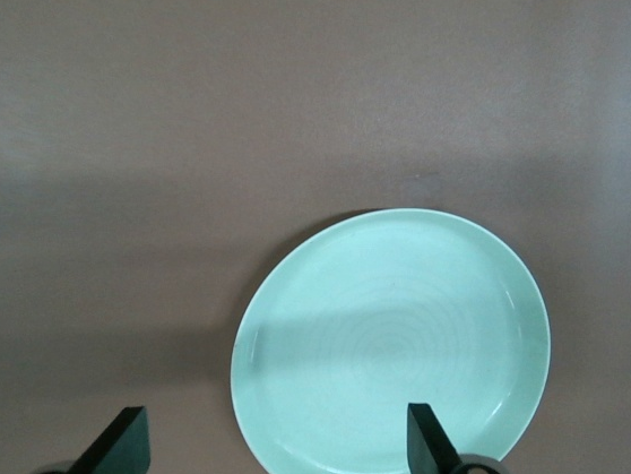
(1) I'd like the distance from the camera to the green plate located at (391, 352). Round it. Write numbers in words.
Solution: ten inches
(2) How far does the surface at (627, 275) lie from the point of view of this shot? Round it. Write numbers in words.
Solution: eleven inches
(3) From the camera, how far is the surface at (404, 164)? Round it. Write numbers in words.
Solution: ten inches
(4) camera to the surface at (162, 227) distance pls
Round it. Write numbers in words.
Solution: nine inches
